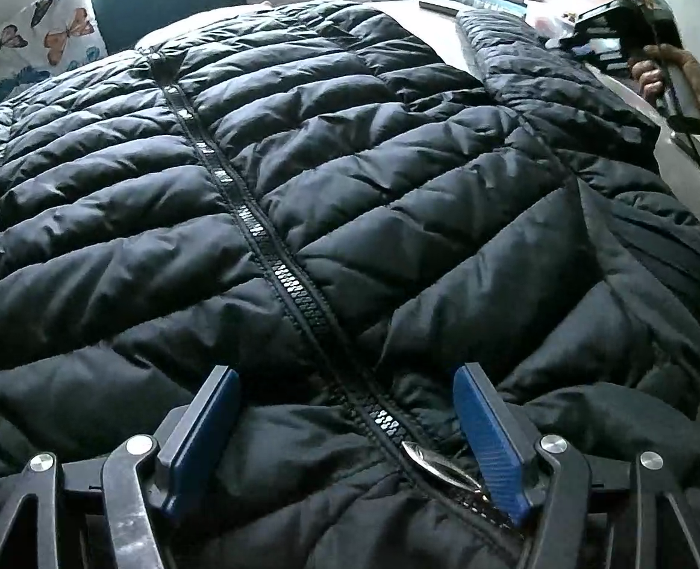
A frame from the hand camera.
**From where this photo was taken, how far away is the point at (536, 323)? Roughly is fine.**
12 cm

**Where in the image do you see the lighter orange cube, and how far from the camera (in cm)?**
I'd need a view that shows the lighter orange cube, and this one doesn't.

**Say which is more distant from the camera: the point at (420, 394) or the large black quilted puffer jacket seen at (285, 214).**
the large black quilted puffer jacket seen at (285, 214)

